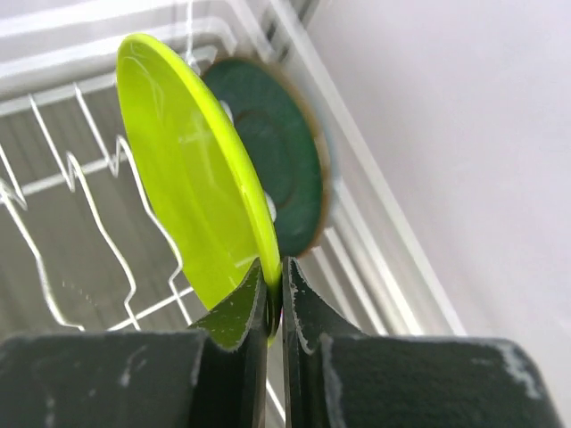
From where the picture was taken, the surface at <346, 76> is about 29.9 cm away.
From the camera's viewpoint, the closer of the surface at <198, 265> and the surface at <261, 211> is the surface at <261, 211>.
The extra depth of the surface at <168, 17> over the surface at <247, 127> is 3.8 cm.
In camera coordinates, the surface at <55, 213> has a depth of 23.9 cm.
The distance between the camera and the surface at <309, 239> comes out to 21.4 cm.
